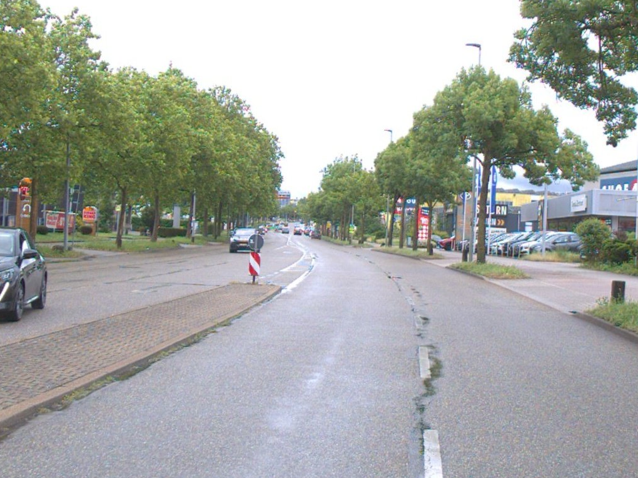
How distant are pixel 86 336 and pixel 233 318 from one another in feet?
14.6

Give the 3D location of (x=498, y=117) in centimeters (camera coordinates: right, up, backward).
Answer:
(704, 455, -3964)

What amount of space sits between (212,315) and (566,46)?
8.48 metres

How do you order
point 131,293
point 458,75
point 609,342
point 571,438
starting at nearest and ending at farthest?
point 571,438 < point 609,342 < point 131,293 < point 458,75

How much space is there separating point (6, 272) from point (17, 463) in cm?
989

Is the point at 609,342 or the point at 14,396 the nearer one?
the point at 14,396

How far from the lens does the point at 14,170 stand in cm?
4737

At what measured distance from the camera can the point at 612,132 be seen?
20.7m

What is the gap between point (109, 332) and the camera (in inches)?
536

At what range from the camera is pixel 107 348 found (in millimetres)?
11998

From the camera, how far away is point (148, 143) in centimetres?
5788

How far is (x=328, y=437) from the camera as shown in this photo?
7611 mm

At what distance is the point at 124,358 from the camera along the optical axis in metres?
11.2

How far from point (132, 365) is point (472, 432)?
449 cm

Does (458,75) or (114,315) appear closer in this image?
(114,315)

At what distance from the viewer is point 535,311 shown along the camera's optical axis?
2126cm

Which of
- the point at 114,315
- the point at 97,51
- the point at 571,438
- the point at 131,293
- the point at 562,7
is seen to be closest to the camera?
the point at 571,438

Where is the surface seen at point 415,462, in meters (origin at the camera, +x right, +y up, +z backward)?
(0.65, -1.45, -6.91)

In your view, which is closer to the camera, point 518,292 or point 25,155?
point 518,292

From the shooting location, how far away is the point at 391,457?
275 inches

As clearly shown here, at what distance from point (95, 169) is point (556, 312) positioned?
43.2 m

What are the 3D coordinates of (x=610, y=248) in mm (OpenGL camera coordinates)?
(13466, -440, -46577)

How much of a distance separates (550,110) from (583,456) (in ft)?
123
